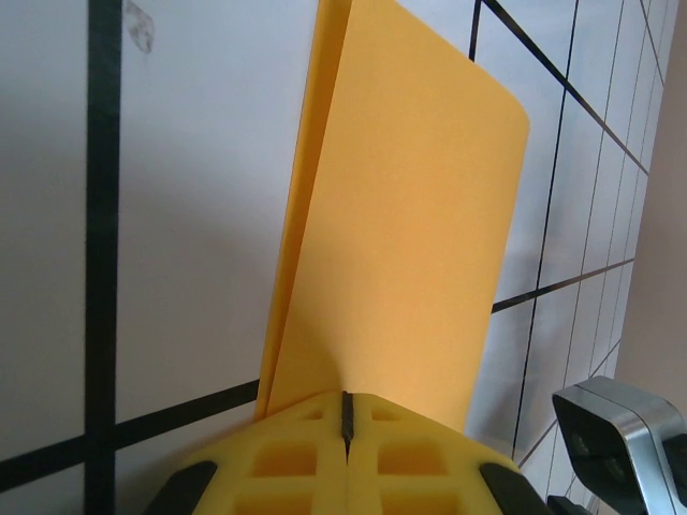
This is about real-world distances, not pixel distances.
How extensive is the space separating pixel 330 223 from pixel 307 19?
0.123 feet

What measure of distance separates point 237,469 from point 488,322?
0.124m

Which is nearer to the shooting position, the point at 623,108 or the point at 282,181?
the point at 282,181

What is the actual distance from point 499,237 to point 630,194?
34.1 centimetres

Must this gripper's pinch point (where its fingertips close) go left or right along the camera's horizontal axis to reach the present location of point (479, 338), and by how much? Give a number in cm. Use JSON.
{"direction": "right", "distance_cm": 5.0}

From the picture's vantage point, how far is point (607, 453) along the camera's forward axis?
160 millimetres

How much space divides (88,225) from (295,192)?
0.036m

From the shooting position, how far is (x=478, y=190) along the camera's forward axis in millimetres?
138

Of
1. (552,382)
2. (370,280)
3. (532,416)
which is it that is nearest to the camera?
(370,280)

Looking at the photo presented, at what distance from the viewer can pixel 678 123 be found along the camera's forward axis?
1.708 ft

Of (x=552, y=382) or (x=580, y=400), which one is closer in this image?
(x=580, y=400)

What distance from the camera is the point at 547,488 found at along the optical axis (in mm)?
308

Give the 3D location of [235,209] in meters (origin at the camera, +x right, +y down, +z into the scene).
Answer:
(-0.017, -0.008, 0.070)

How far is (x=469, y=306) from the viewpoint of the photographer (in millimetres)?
147

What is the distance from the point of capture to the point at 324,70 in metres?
0.080

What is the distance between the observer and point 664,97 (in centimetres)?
52.2

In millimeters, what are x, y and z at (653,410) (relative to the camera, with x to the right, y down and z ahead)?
(113, 54, 152)

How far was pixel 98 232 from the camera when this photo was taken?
54 mm

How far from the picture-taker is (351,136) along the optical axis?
8.8 centimetres

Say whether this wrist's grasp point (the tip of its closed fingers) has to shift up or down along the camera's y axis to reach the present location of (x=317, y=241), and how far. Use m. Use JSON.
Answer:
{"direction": "up", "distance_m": 0.038}

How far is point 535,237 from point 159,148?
0.179m

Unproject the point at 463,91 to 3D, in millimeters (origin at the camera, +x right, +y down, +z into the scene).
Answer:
(35, -48, 121)

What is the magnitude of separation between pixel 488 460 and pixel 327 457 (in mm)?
25

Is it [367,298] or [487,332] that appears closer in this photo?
[367,298]

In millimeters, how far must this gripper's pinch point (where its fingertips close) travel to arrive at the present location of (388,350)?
23

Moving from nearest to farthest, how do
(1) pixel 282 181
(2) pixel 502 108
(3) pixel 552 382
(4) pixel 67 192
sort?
(4) pixel 67 192 → (1) pixel 282 181 → (2) pixel 502 108 → (3) pixel 552 382

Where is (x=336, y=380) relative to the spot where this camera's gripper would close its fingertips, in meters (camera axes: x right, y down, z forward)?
(-0.003, -0.007, 0.003)
